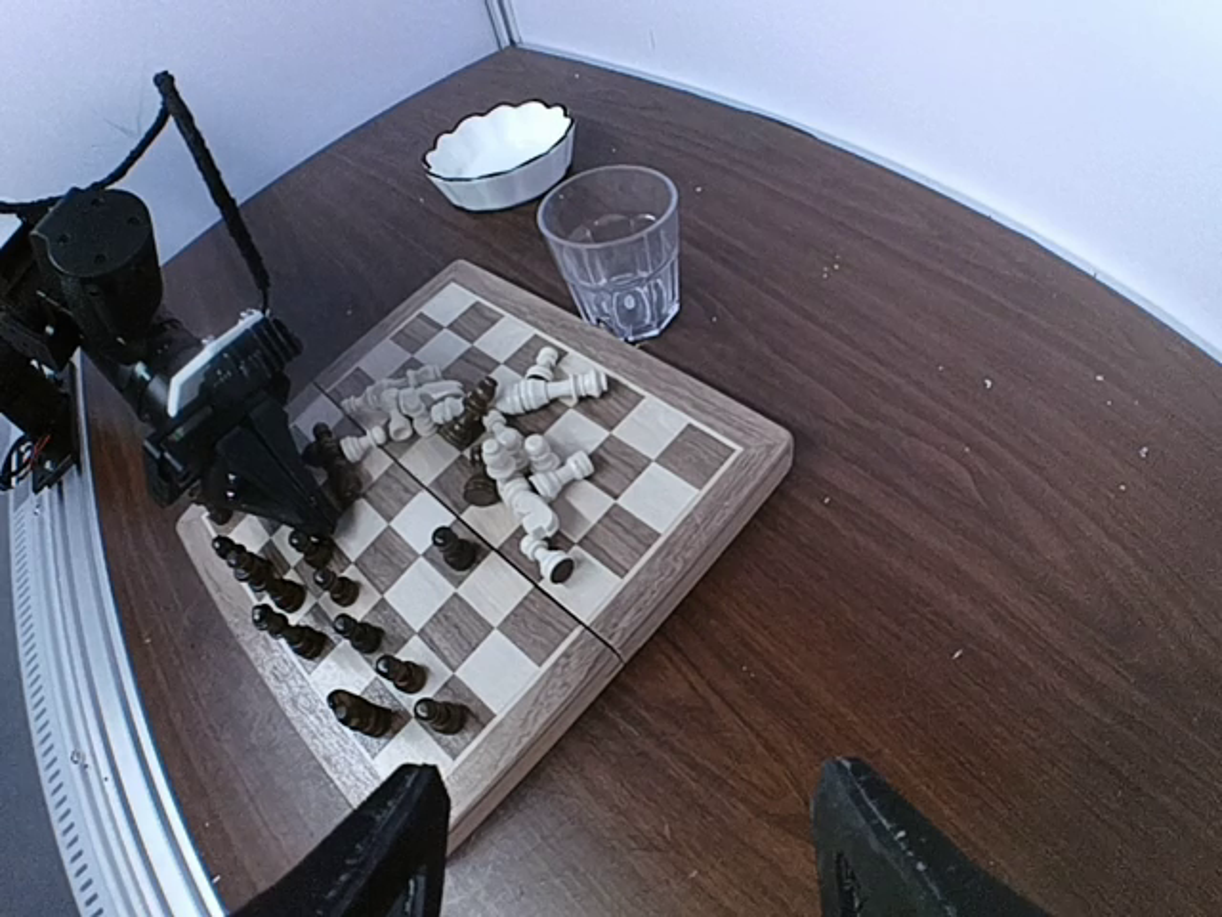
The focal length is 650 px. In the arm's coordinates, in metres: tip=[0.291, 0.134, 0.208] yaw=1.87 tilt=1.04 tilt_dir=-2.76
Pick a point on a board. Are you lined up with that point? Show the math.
Board: pixel (510, 644)
Where the gripper would land if lowered vertically: (696, 835)
Error right in the picture: about -0.080 m
Error up in the picture: about 0.090 m
Picture right, in the arm's axes = (cos(yaw), sin(yaw)) = (cos(1.87), sin(1.87)) = (-0.295, 0.956)
Picture up, in the arm's axes = (-sin(yaw), cos(yaw)) = (-0.956, -0.295)
Move = error right * picture right + error up * picture up = -0.080 * (-0.295, 0.956) + 0.090 * (-0.956, -0.295) = (-0.062, -0.103) m
Target = tip + move = (0.291, 0.134) + (-0.062, -0.103) = (0.229, 0.031) m
Length of the move = sqrt((-0.062)^2 + (-0.103)^2) = 0.120 m
Lined up (within 0.02 m)? 0.120 >= 0.02, so no
